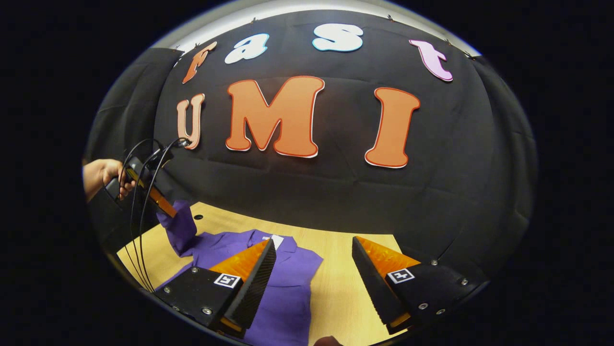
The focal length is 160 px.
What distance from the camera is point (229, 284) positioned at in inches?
2.34

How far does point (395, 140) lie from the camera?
0.435 meters

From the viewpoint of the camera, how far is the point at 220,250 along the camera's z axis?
0.435m

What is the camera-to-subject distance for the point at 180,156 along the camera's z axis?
63.2cm

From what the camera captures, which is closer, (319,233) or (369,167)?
(369,167)

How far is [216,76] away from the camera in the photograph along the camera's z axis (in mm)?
428

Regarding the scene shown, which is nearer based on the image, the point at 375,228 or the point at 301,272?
the point at 301,272

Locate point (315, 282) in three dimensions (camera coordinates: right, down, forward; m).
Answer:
(0.021, 0.367, 0.376)

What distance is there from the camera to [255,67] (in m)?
0.397

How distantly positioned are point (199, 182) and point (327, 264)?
0.766 m

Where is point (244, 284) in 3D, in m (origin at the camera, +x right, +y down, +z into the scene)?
(-0.039, 0.075, 0.067)

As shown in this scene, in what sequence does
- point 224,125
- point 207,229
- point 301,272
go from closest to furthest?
point 301,272
point 224,125
point 207,229

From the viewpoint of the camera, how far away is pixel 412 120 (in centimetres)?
39.3

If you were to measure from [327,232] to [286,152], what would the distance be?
0.452m

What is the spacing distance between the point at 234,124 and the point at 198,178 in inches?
16.67

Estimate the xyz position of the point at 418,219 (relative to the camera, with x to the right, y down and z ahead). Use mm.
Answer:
(507, 219, 560)

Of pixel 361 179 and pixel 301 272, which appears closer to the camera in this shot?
pixel 301 272

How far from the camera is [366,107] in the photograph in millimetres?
406

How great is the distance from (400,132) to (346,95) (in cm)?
21.7

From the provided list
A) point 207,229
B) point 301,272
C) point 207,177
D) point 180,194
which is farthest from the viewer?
point 180,194

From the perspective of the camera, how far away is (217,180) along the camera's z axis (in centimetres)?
65.2

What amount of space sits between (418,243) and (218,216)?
42.88 inches

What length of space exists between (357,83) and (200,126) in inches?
25.64
